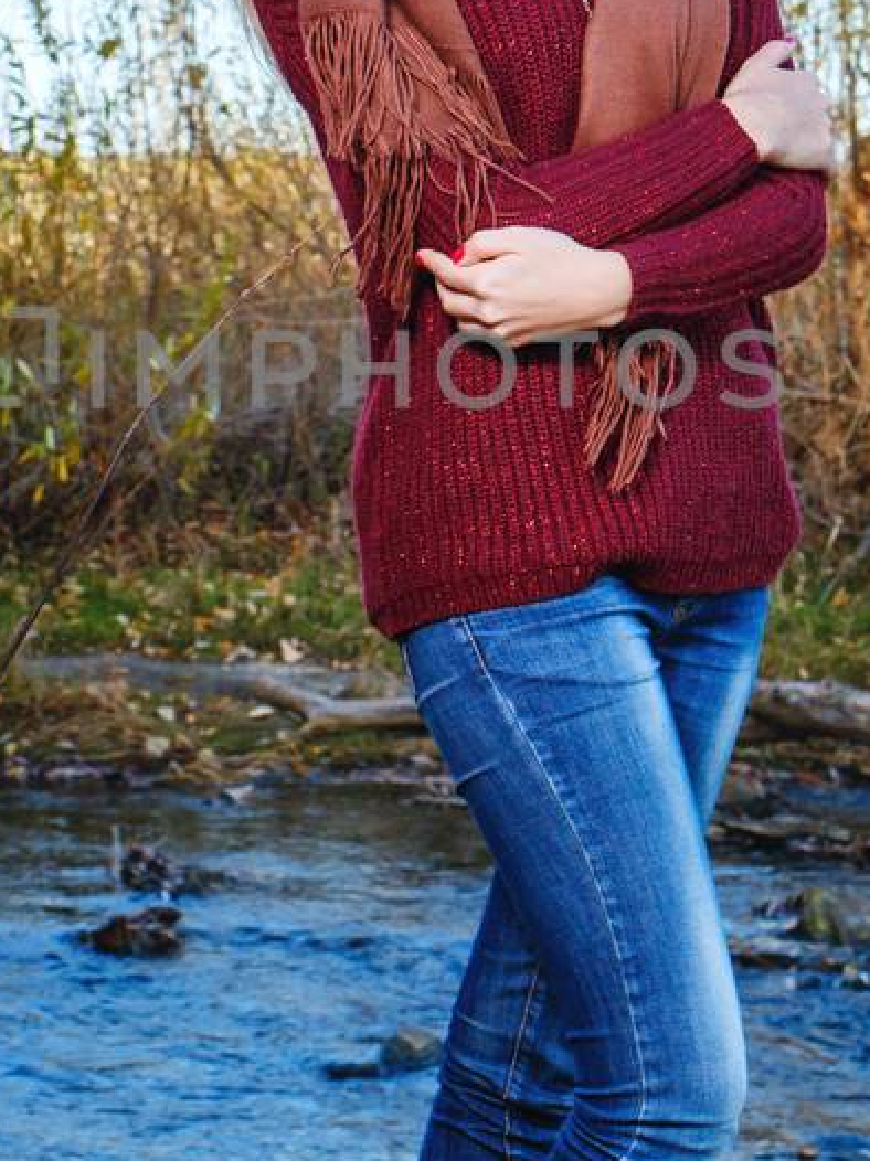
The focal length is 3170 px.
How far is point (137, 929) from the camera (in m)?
6.922
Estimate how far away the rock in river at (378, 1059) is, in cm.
603.1
